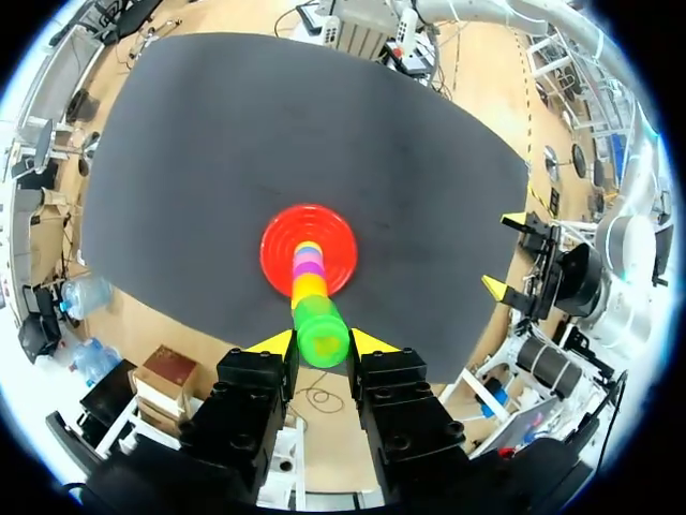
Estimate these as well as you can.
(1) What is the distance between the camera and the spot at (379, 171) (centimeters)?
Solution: 40.0 cm
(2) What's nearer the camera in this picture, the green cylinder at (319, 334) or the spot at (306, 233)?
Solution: The green cylinder at (319, 334)
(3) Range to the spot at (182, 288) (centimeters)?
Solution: 40.9 cm
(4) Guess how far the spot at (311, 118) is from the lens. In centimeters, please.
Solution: 37.4 cm
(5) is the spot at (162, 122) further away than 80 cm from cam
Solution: Nope
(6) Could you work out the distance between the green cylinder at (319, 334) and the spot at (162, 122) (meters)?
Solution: 0.549 m
